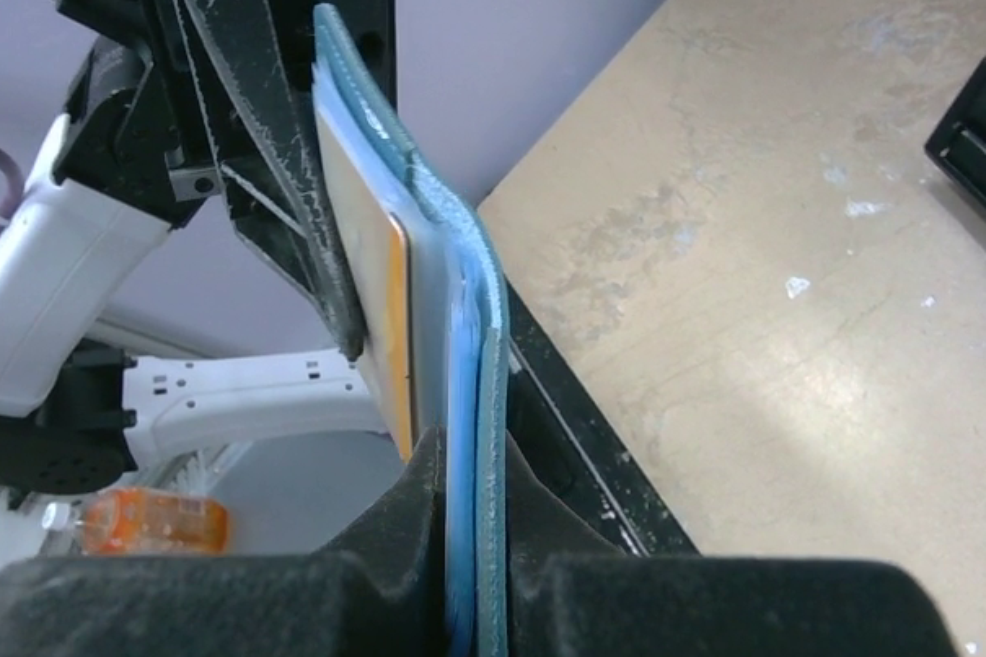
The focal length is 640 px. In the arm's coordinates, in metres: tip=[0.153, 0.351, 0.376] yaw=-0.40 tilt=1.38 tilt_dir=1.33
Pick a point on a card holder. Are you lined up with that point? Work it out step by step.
Card holder: pixel (466, 348)
Spot straight below the gripper: (833, 579)
Error right in the image: about 0.033 m (measured parallel to the ground, though from here the point appears left of the landing spot)
Error up in the image: about -0.003 m
Image right, in the arm's axes = (cos(yaw), sin(yaw)) = (cos(-0.40), sin(-0.40)) = (0.921, -0.389)
Image up, in the arm's axes = (-sin(yaw), cos(yaw)) = (0.389, 0.921)
Move = error right * image right + error up * image up = 0.033 * (0.921, -0.389) + (-0.003) * (0.389, 0.921) = (0.029, -0.016) m
New position = tip + move = (0.153, 0.351) + (0.029, -0.016) = (0.182, 0.335) m
Distance to move = sqrt(0.029^2 + (-0.016)^2) = 0.033 m
Lined up (within 0.02 m)? 0.033 >= 0.02, so no
